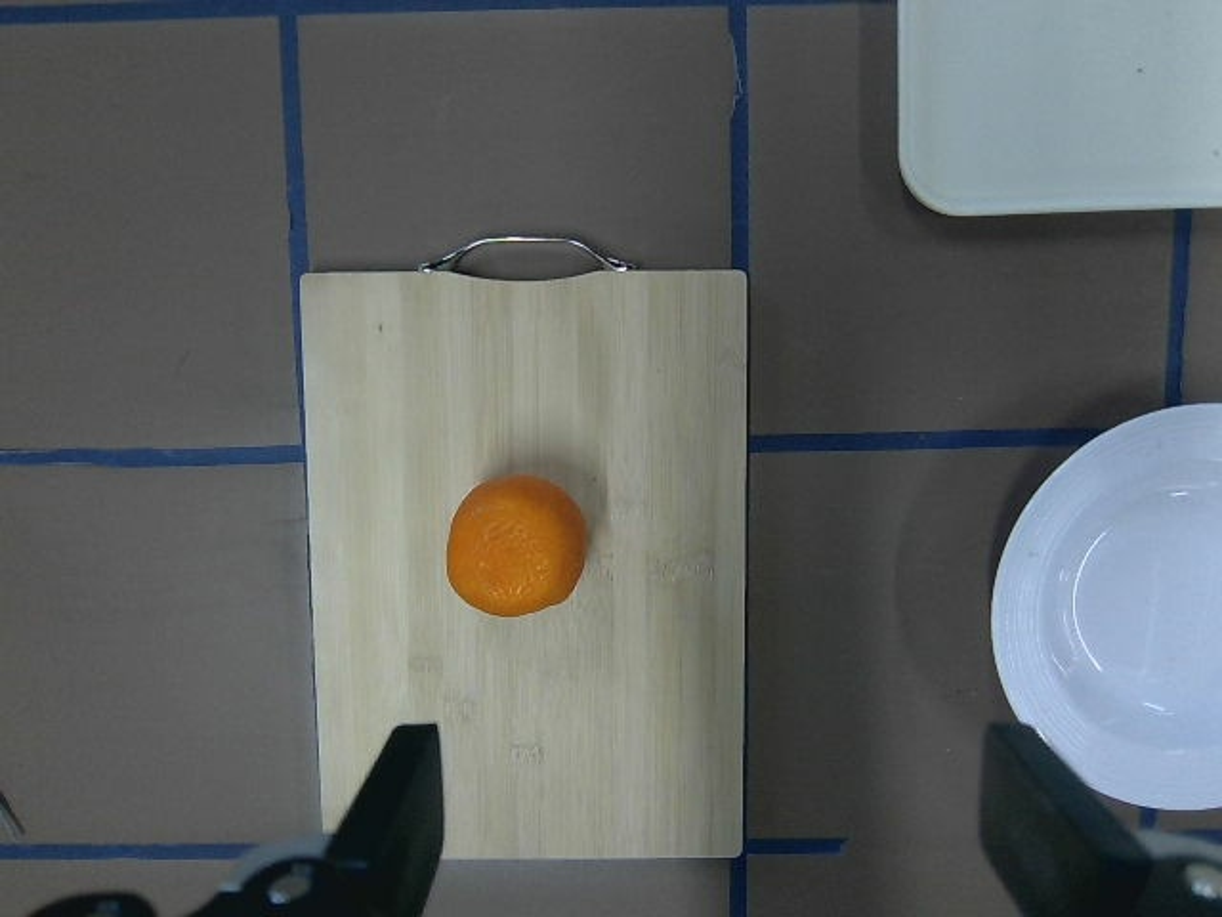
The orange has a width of 2.7 inches.
